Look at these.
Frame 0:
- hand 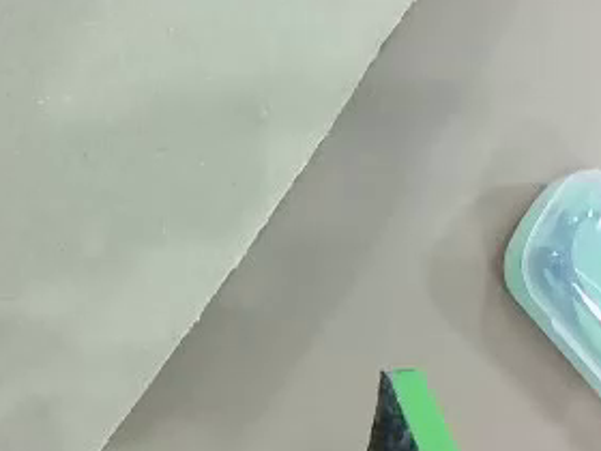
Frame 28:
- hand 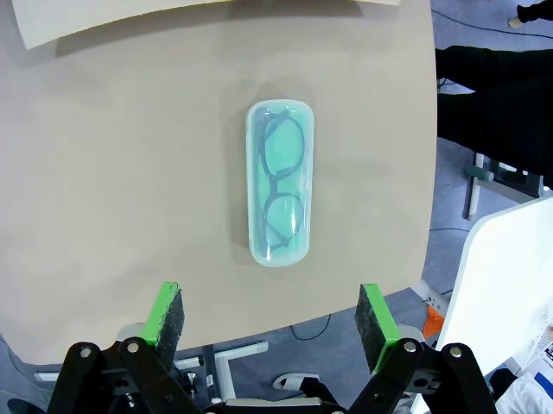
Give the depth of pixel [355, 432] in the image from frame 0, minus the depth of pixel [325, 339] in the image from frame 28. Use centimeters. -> -121 cm
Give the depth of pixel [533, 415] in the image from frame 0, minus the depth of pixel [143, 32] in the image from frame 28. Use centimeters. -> 7 cm
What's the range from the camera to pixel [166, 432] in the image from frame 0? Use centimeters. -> 24 cm
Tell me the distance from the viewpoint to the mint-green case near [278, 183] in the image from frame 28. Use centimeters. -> 29 cm
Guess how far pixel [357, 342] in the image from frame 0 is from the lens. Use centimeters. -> 27 cm
